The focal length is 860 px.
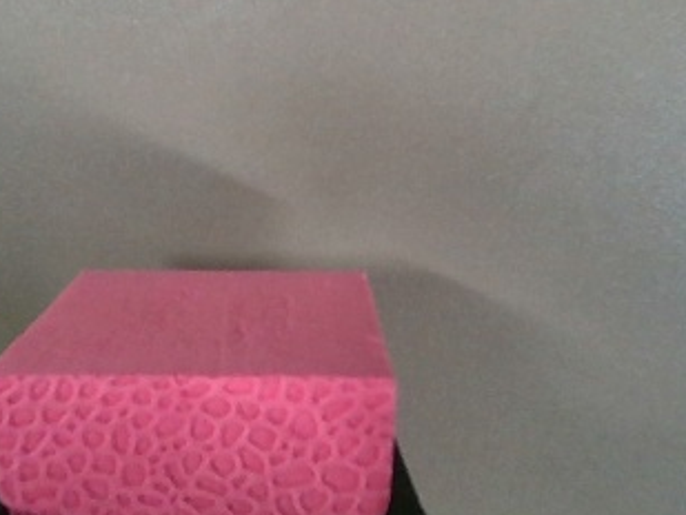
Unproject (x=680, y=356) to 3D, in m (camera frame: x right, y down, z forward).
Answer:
(0.082, 0.024, 0.222)

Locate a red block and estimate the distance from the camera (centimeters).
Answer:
[189,469], 12.9 centimeters

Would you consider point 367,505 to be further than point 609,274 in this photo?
No

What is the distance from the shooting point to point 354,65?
20.1 centimetres

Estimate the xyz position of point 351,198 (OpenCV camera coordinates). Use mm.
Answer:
(2, -15, 211)

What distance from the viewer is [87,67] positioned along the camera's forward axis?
201 mm

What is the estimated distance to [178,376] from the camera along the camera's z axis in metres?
0.13

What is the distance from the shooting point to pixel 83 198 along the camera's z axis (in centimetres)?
21.1

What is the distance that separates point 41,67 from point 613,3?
0.444 ft

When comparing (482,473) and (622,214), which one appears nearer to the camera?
(622,214)

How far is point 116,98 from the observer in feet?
0.67

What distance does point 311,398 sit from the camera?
0.418 ft

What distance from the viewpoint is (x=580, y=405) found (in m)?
0.23

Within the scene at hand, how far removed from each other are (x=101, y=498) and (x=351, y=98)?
0.11 m

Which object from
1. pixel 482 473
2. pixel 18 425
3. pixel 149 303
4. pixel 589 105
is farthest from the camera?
pixel 482 473

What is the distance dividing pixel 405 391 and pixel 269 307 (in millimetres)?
76

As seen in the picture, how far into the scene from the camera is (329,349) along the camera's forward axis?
0.14 meters

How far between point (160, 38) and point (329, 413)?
111 mm
